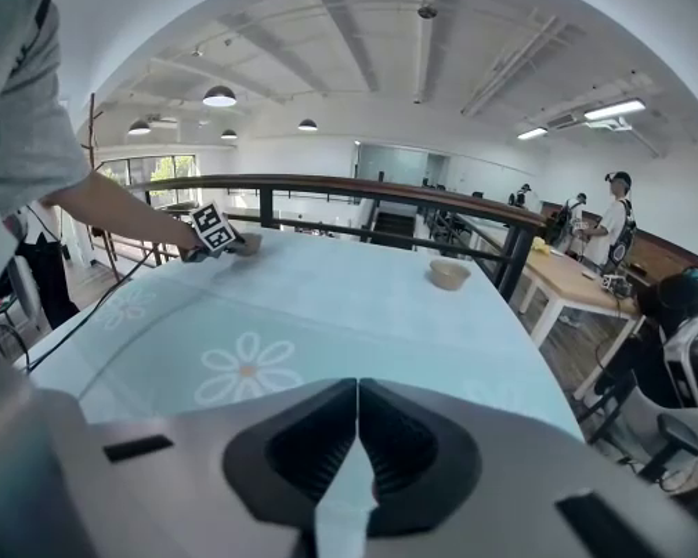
Could you check if the spot at pixel x=292, y=285 is closer to the camera than 300 millimetres?
No.
Could you check if the spot at pixel x=530, y=142 is closer to the camera than 1700 millimetres?
No.
Could you check if the spot at pixel x=347, y=312 is closer to the camera than 200 millimetres?
No.
Could you check if the spot at pixel x=282, y=315 is closer to the camera than 180 millimetres?
No.
